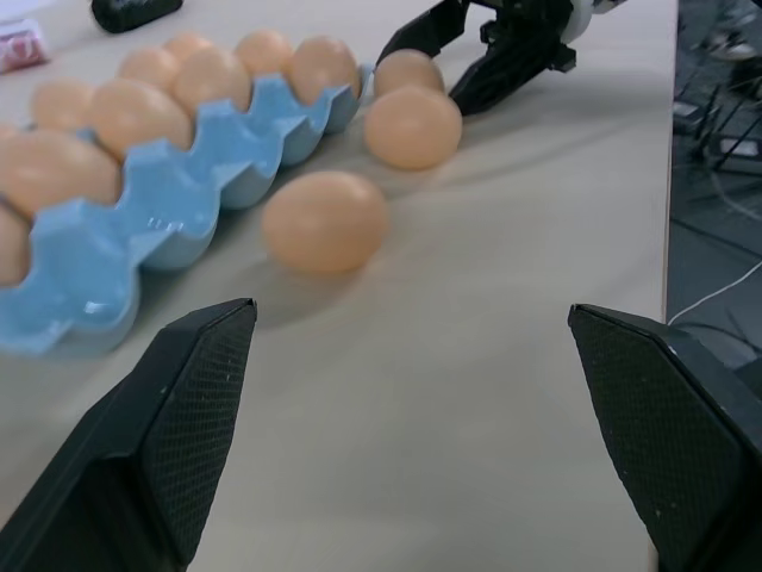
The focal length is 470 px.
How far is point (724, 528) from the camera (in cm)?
5.9
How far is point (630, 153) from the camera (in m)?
0.239
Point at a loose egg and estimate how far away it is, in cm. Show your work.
Position in the image: (324, 222)
Opposite edges: (262, 217), (387, 228)
Size in pixels = √((387 − 262)² + (228 − 217)²) = 125 px
Actual size ≈ 4.8 cm
Distance = focal length × actual size ÷ size in pixels = 470 × 4.8 ÷ 125 = 18.0 cm
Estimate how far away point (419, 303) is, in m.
0.174
